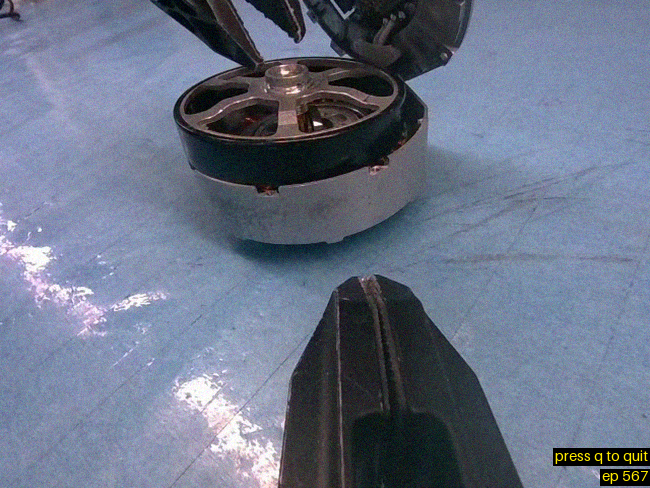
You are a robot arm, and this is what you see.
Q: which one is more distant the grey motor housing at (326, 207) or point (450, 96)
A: Point (450, 96).
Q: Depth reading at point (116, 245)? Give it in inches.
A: Roughly 6.9 inches.
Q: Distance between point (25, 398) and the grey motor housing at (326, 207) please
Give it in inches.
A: Roughly 4.4 inches.
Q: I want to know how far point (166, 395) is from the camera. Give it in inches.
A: Roughly 4.7 inches.
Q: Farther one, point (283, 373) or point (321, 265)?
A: Point (321, 265).
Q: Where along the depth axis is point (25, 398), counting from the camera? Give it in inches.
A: Roughly 4.9 inches.
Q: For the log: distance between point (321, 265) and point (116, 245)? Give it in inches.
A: Roughly 3.7 inches.
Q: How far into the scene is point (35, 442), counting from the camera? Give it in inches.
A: Roughly 4.5 inches.
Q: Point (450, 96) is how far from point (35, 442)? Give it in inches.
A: Roughly 9.2 inches.
